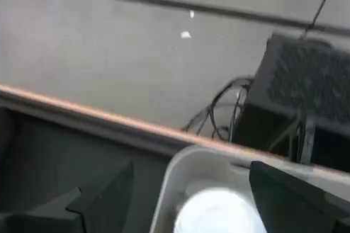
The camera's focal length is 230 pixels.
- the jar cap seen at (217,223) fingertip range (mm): 33
